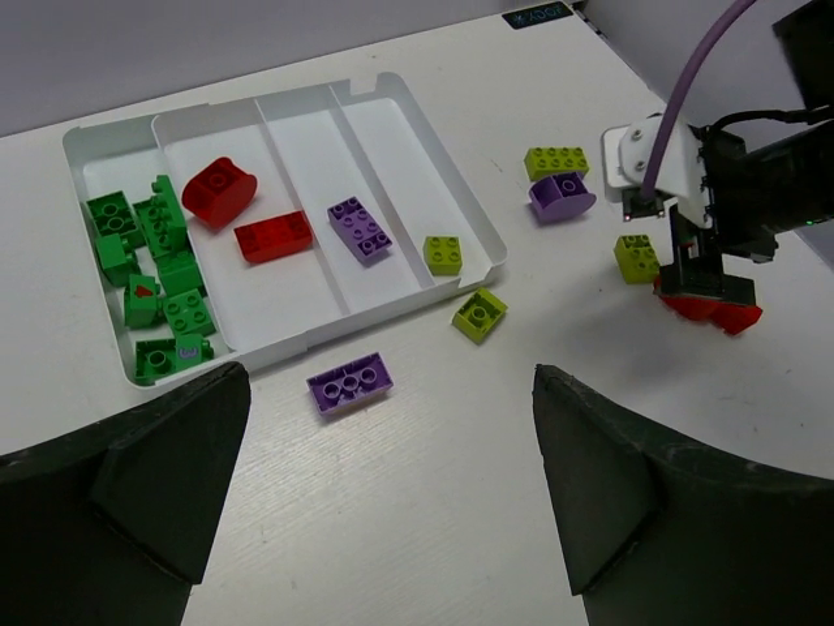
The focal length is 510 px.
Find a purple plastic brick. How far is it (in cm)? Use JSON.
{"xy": [336, 390], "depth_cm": 42.0}
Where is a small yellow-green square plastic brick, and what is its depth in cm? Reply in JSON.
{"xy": [635, 254], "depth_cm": 51.5}
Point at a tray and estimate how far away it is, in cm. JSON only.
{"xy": [322, 144], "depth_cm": 54.2}
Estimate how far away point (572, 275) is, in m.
0.52
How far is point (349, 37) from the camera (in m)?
0.61
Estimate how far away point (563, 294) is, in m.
0.51
